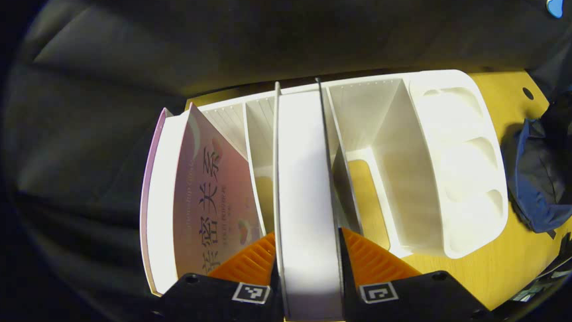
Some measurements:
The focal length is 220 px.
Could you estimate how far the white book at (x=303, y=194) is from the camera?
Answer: 12.1 cm or so.
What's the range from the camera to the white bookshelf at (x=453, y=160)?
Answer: It's about 18.5 cm away.
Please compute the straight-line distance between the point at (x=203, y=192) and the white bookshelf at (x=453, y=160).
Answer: Straight line: 25.1 cm.
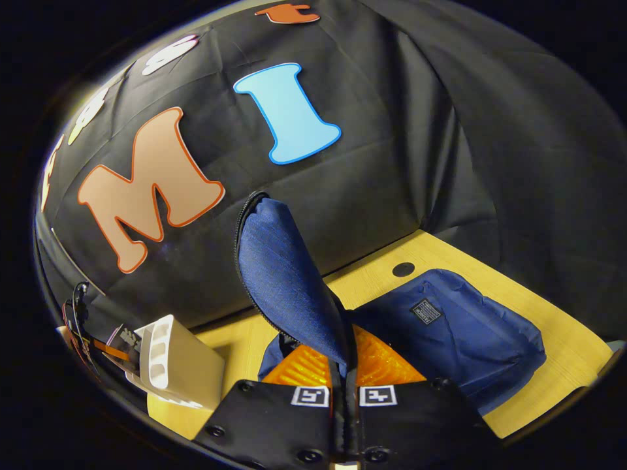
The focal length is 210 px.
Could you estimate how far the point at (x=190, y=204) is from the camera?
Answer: 36.7 cm or so.
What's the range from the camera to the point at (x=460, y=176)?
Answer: It's about 47.4 cm away.
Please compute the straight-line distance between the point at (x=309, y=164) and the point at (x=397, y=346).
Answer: Straight line: 38.7 cm.
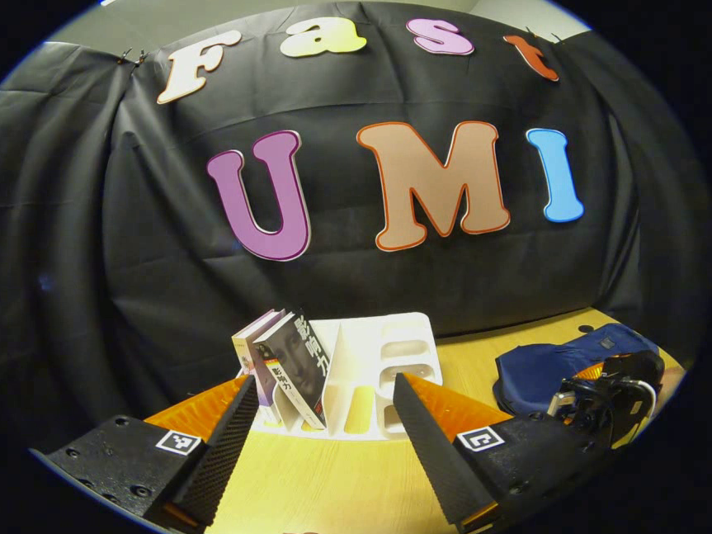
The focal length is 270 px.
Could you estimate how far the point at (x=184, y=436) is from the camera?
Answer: 6.1 cm or so.
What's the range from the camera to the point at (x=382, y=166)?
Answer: It's about 54.2 cm away.
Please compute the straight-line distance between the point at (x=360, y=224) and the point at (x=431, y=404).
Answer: Straight line: 52.2 cm.
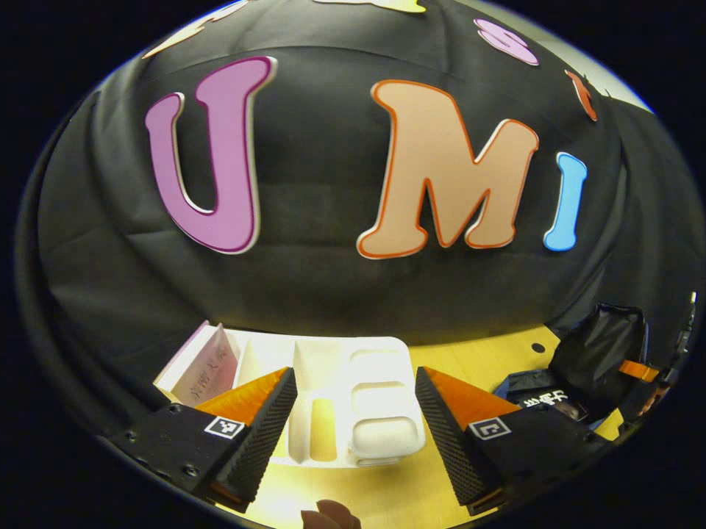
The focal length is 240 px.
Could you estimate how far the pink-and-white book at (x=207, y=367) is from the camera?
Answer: 28.0 cm or so.
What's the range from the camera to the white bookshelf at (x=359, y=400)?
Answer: It's about 28.8 cm away.
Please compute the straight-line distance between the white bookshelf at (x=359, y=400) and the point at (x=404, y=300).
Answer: Straight line: 24.3 cm.
